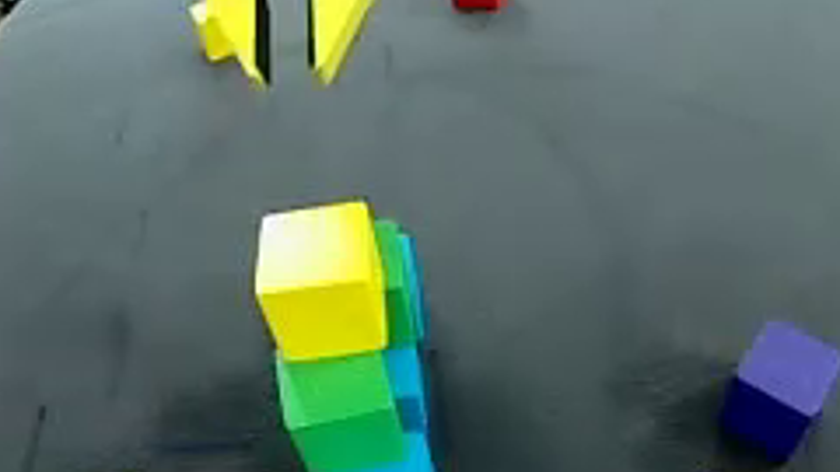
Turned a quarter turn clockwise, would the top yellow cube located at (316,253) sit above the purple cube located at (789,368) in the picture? yes
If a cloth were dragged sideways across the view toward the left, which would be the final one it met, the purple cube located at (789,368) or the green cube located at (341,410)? the green cube
